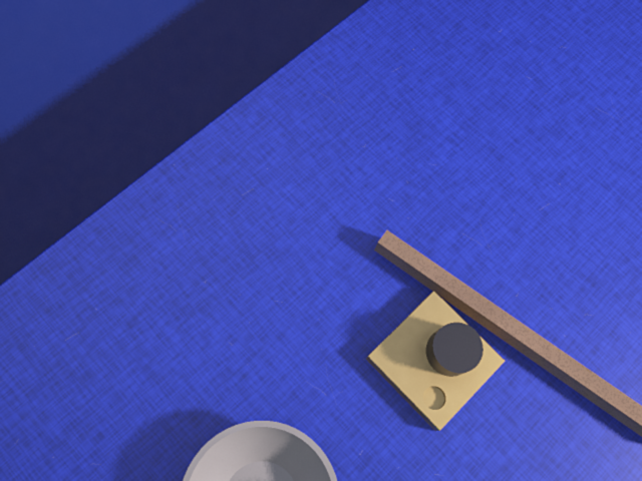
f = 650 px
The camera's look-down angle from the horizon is 72°.
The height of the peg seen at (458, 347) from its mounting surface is 1in.
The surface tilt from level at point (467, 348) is 0°.
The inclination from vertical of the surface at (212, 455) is 36°.
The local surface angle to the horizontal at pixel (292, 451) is 48°.
